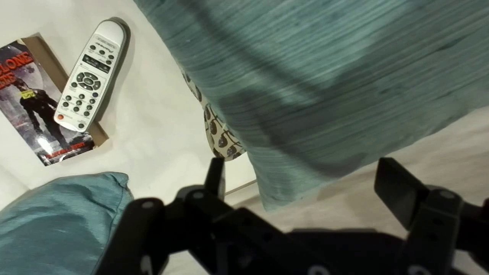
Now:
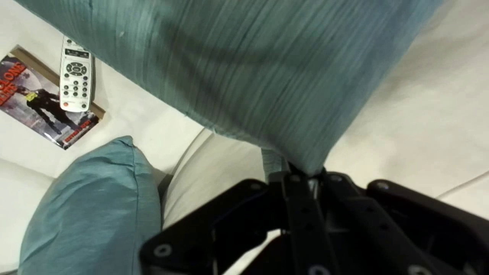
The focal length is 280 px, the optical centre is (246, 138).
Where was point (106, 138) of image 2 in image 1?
[98, 168]
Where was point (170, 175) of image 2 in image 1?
hidden
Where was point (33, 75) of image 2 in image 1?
[38, 71]
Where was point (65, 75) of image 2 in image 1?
[73, 84]
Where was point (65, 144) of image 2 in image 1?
[45, 160]
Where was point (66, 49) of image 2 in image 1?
[85, 55]
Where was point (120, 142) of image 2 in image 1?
[112, 178]
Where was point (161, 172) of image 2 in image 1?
hidden
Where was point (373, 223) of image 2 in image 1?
on the gripper
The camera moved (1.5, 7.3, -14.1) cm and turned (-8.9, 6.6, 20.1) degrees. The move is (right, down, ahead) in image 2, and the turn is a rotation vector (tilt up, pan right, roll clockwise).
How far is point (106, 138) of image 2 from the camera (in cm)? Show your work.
Match in image 1: (98, 168)
Lens distortion: small
Corrected for the turn = (98, 168) rotated by (8.9, -6.6, -20.1) degrees = (71, 183)
Parallax in y = 183 - 138 = 45 px
Pixels from centre = 183 - 138 = 45 px
Depth = (focal length * move down - pixels from centre * move ahead) / parallax = (280 * 7.3 - 45 * (-14.1)) / 45 = (2044 - (-634.5)) / 45 = 2678.5 / 45 = 59.5 cm
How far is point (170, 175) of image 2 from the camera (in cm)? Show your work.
Match in image 1: hidden, so can't triangulate
Estimated depth: about 67.5 cm
